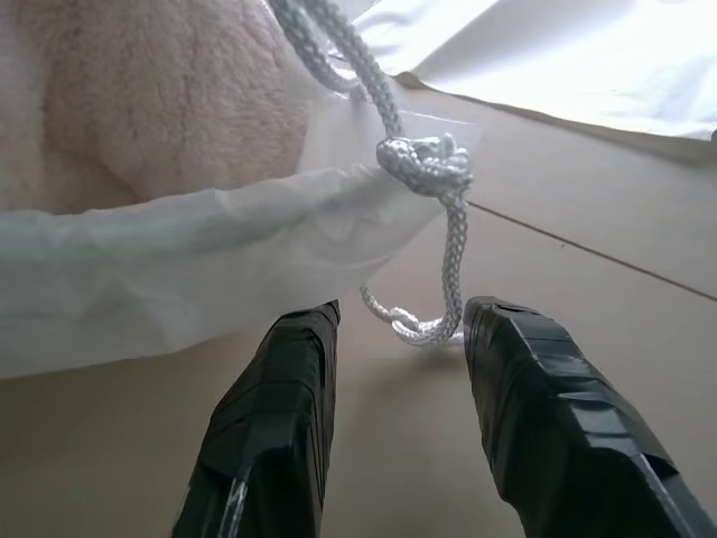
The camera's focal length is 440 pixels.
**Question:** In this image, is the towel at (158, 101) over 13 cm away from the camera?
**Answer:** no

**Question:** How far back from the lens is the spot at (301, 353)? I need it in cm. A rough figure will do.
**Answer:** 7

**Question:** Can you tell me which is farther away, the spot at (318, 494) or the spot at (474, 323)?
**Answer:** spot at (474, 323)

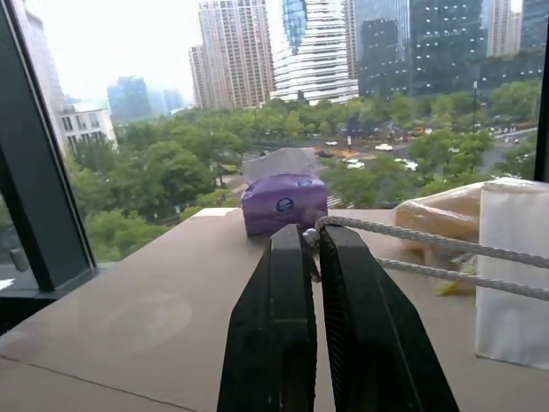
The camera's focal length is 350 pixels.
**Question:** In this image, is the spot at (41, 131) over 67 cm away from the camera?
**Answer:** yes

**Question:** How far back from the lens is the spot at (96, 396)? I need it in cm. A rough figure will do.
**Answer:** 27

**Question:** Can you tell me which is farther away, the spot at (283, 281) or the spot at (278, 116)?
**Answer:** spot at (278, 116)

